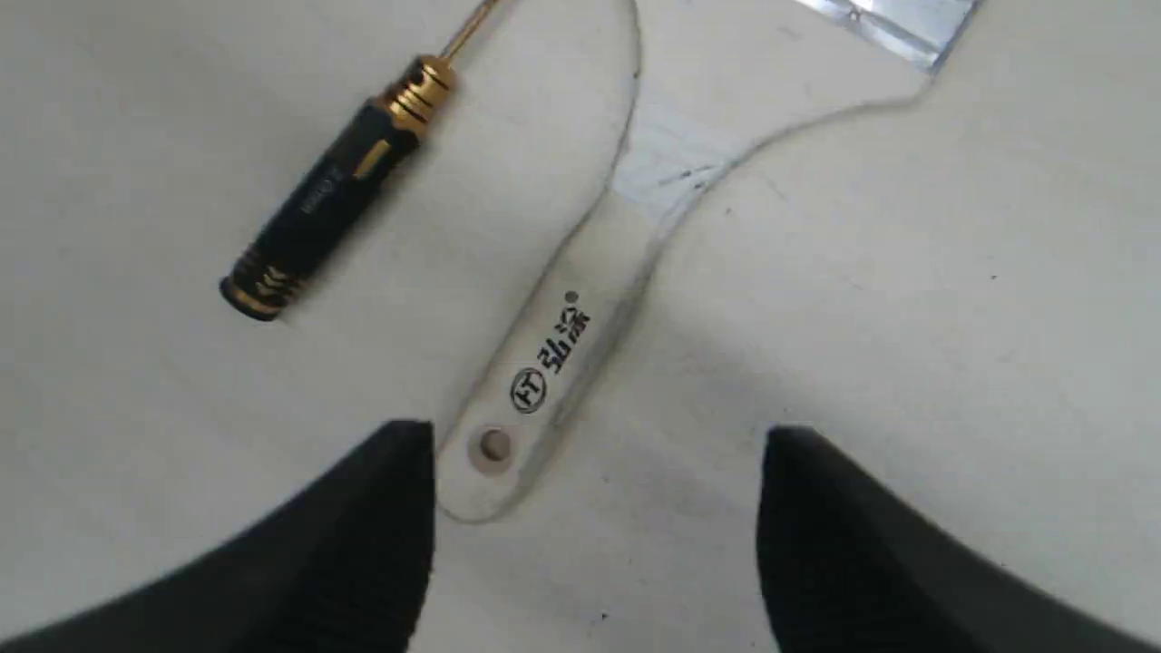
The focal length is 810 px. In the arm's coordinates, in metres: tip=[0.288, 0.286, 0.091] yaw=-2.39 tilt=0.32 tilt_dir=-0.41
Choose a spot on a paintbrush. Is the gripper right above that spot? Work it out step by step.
Paintbrush: pixel (553, 354)
Going straight down, the gripper lands at: (641, 371)
Offset right in the picture ≈ -0.023 m
Offset up in the picture ≈ 0.004 m
Picture right, in the arm's axes = (cos(yaw), sin(yaw)) = (cos(-2.39), sin(-2.39)) = (-0.731, -0.683)
Picture up, in the arm's axes = (-sin(yaw), cos(yaw)) = (0.683, -0.731)
Move = offset right × picture right + offset up × picture up = -0.023 × (-0.731, -0.683) + 0.004 × (0.683, -0.731) = (0.020, 0.013) m
New position = tip + move = (0.288, 0.286) + (0.020, 0.013) = (0.308, 0.299) m
Distance to move = √(0.020² + 0.013²) = 0.024 m
Lined up (within 0.02 m)? 0.024 ≥ 0.02, so no
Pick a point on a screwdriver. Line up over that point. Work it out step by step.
Screwdriver: pixel (317, 199)
Going straight down, the gripper lands at: (641, 371)
Offset right in the picture ≈ -0.089 m
Offset up in the picture ≈ 0.045 m
Picture right, in the arm's axes = (cos(yaw), sin(yaw)) = (cos(-2.39), sin(-2.39)) = (-0.731, -0.683)
Picture up, in the arm's axes = (-sin(yaw), cos(yaw)) = (0.683, -0.731)
Move = offset right × picture right + offset up × picture up = -0.089 × (-0.731, -0.683) + 0.045 × (0.683, -0.731) = (0.096, 0.028) m
New position = tip + move = (0.288, 0.286) + (0.096, 0.028) = (0.384, 0.314) m
Distance to move = √(0.096² + 0.028²) = 0.100 m
Lined up to begin with (within 0.02 m)? 0.100 ≥ 0.02, so no
